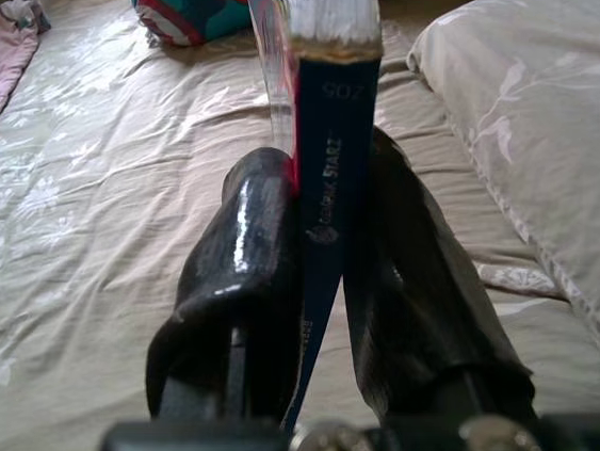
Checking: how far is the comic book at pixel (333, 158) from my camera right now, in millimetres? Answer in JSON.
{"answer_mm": 65}

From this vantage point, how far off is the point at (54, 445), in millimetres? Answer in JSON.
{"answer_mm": 426}

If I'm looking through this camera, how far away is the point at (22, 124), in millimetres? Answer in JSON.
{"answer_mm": 843}

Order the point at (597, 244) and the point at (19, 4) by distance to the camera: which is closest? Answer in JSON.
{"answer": "point at (597, 244)"}

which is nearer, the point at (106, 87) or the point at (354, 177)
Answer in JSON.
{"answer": "point at (354, 177)"}

